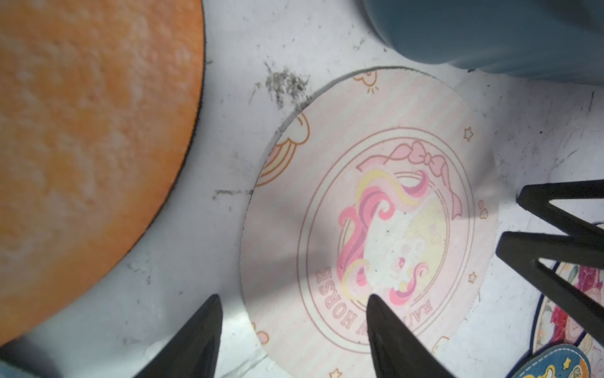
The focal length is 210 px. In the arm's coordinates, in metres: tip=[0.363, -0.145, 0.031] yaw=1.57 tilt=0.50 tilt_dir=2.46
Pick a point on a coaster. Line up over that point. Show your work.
Coaster: pixel (372, 211)
Spot straight below the gripper: (291, 291)
Offset right in the picture ≈ 0.047 m
Offset up in the picture ≈ 0.034 m
Picture right, in the arm's axes = (cos(yaw), sin(yaw)) = (cos(1.57), sin(1.57)) = (0.001, 1.000)
Picture up, in the arm's axes = (-sin(yaw), cos(yaw)) = (-1.000, 0.001)
Move = offset right × picture right + offset up × picture up = 0.047 × (0.001, 1.000) + 0.034 × (-1.000, 0.001) = (-0.034, 0.047) m
Target = tip + move = (0.363, -0.145) + (-0.034, 0.047) = (0.329, -0.098) m
Length of the move = √((-0.034)² + 0.047²) = 0.058 m
Lined up before the move (within 0.02 m)? 0.058 ≥ 0.02, so no
